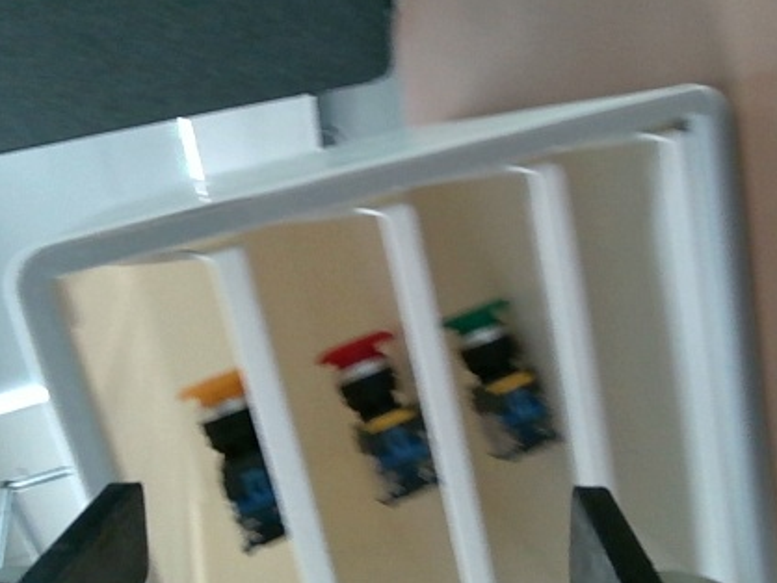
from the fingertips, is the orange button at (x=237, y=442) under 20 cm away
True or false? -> True
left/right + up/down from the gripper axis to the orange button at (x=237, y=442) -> Left by 6.4 cm, down by 3.5 cm
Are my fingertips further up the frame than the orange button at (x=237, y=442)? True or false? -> False
